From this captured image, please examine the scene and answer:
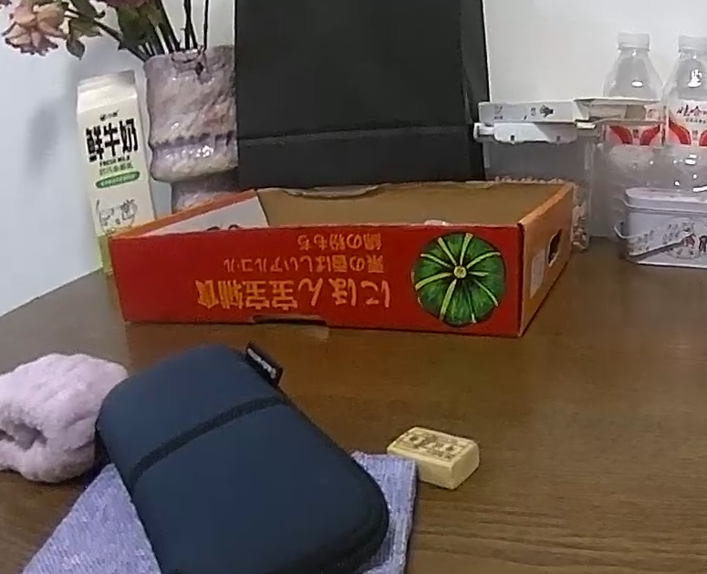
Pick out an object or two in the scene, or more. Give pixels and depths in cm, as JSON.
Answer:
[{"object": "tin", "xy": [681, 228], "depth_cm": 54.9}, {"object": "small tan tile", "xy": [435, 456], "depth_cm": 25.2}]

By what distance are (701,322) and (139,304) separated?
41.3cm

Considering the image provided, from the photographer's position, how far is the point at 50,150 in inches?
37.82

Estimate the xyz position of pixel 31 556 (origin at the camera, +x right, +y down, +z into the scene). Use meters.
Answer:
(-0.130, 0.097, 0.230)

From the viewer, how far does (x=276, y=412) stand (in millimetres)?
232

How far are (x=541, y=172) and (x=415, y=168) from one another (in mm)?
119

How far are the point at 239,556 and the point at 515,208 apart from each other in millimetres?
479

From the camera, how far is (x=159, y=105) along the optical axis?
72.3 centimetres

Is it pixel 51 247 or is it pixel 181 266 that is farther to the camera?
pixel 51 247

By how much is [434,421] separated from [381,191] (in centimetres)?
37.9

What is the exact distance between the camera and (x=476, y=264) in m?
0.40

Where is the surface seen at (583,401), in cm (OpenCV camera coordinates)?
(11.1, 5.3, 31.2)

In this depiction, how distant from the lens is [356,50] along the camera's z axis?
2.119 feet

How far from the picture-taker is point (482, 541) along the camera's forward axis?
8.43 inches

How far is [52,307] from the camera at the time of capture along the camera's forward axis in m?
0.65

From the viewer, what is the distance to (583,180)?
1.992ft

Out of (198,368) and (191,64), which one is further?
(191,64)

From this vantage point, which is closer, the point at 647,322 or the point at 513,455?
the point at 513,455
